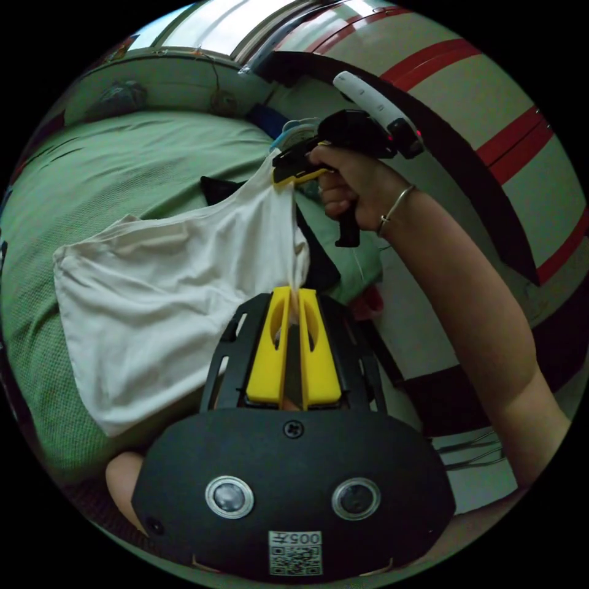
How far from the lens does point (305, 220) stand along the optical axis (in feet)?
1.524

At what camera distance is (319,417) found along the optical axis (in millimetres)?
50

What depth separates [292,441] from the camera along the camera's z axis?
0.145 ft
